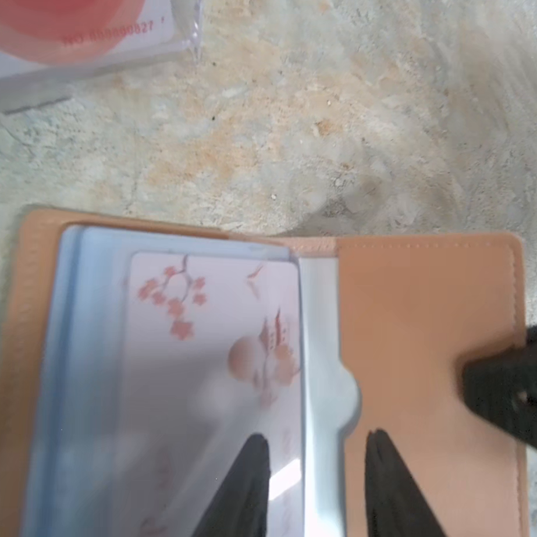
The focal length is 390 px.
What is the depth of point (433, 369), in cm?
12.1
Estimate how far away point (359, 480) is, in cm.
11.6
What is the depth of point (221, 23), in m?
0.146
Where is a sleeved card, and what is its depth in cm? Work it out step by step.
Pixel: (212, 334)
Edge pixels: (118, 402), (301, 402)
Span in the image = 301 − 118 = 183 px
True span ≈ 5.0 cm
Depth = focal length × true span ÷ span in the image = 390 × 5.0 ÷ 183 = 10.7 cm
